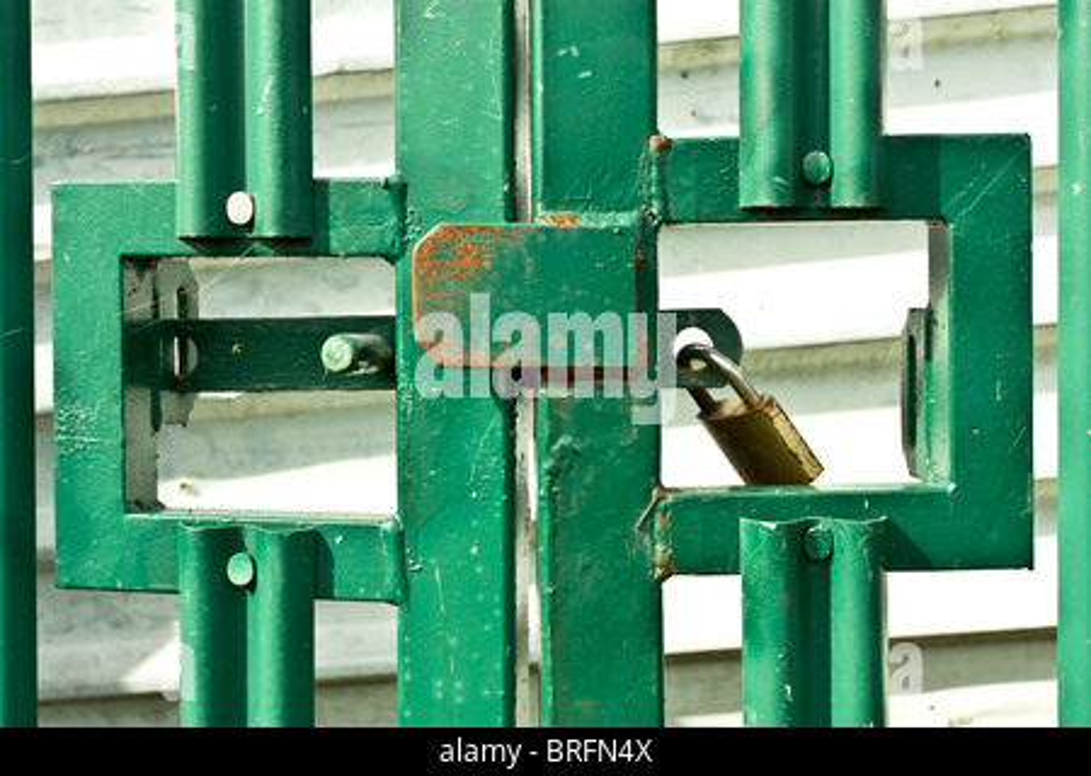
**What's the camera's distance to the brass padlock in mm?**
Depth: 741 millimetres.

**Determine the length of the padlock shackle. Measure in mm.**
Estimated 35 millimetres.

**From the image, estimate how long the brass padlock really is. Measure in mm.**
Estimated 71 millimetres.

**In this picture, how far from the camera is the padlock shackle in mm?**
It's about 735 millimetres away.

